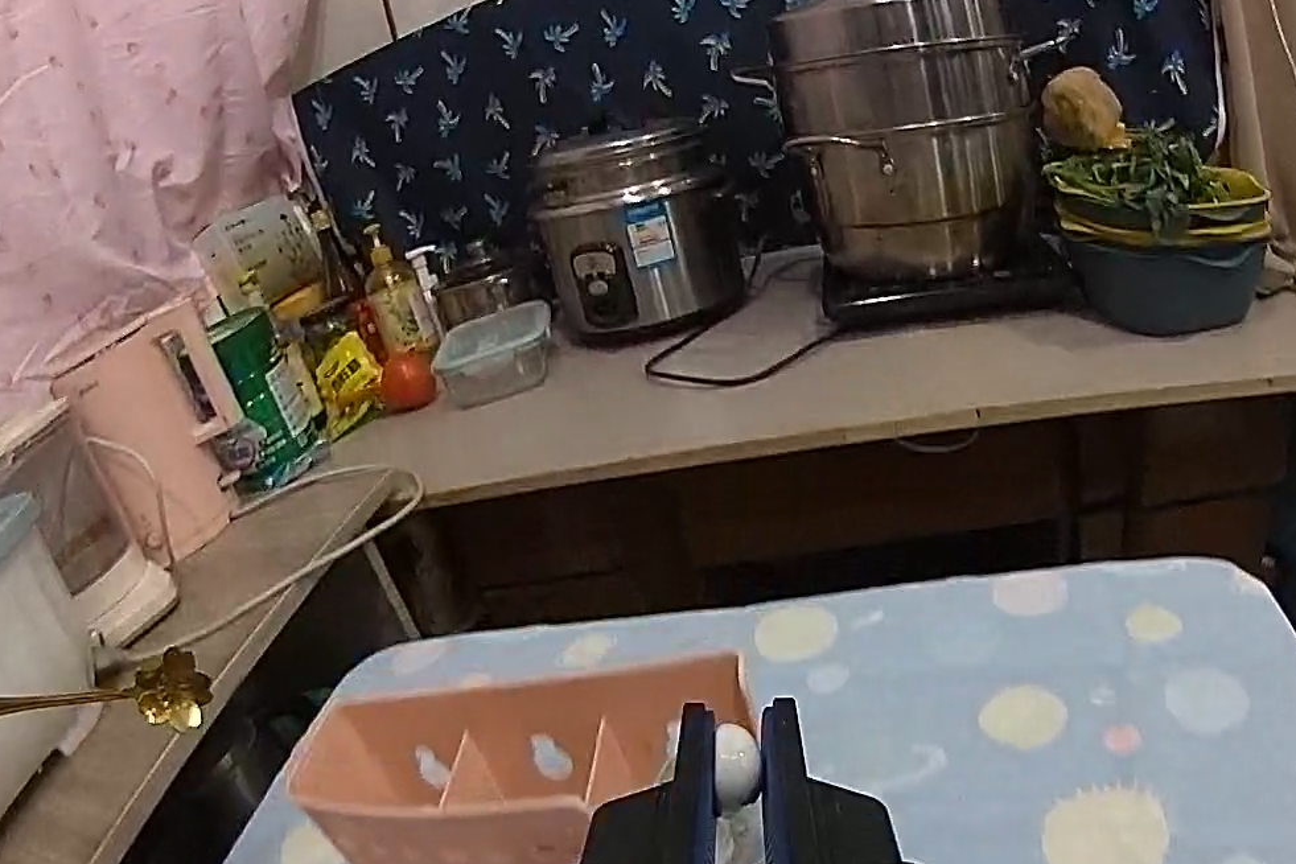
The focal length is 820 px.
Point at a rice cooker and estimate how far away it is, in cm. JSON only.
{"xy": [636, 210], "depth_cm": 90.6}
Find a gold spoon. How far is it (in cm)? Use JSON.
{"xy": [173, 692], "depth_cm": 21.3}
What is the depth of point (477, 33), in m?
1.039
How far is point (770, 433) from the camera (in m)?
0.715
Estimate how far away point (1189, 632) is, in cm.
43.4
